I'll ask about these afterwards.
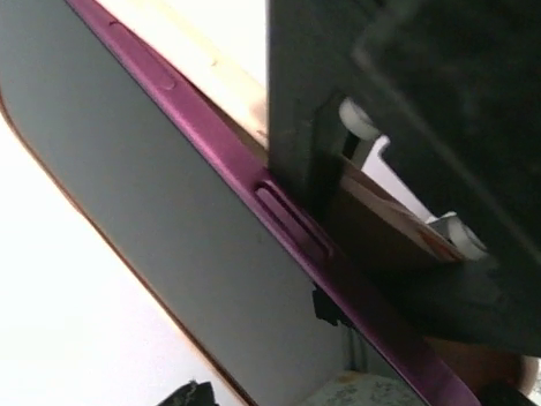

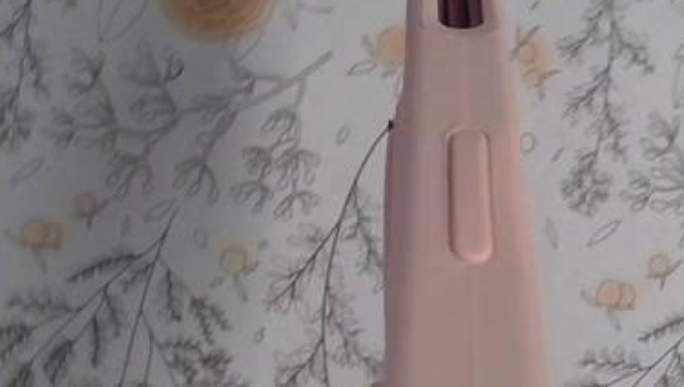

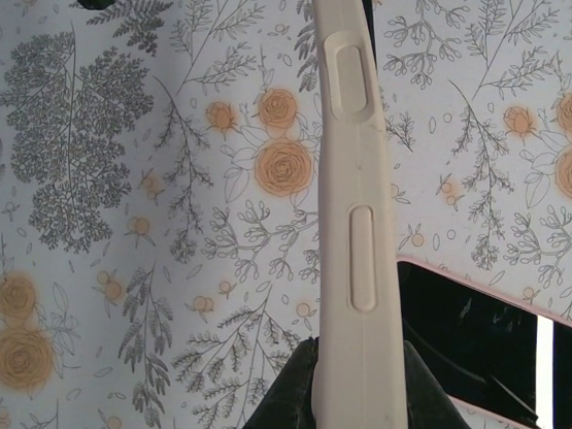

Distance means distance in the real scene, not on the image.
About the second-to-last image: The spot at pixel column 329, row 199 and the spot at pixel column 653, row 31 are 5 inches apart.
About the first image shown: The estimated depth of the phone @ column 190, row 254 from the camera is 5 inches.
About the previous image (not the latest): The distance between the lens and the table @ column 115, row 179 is 11 inches.
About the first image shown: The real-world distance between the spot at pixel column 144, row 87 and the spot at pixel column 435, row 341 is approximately 3 inches.
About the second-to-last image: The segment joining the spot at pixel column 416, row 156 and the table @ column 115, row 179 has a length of 9 inches.
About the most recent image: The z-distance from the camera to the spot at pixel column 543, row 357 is 10 inches.
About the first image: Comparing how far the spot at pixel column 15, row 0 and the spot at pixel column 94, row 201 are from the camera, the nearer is the spot at pixel column 15, row 0.
